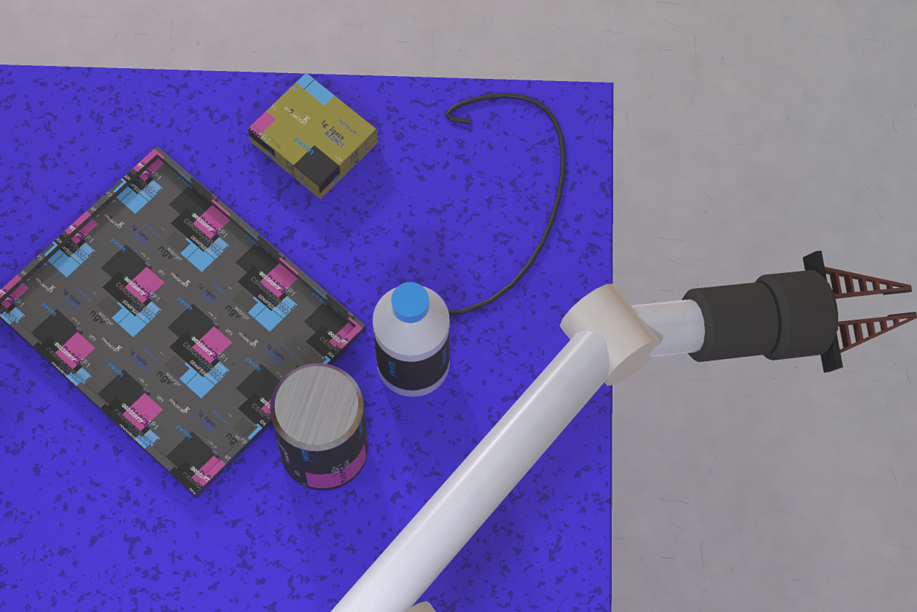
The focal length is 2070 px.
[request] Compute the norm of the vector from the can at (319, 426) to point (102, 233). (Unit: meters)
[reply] 0.31 metres
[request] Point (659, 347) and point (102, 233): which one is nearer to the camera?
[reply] point (659, 347)
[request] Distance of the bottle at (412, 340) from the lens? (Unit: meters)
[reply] 1.66 metres
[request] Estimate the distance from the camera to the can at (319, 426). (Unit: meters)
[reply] 1.63 metres
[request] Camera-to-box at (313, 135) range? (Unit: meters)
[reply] 1.82 metres
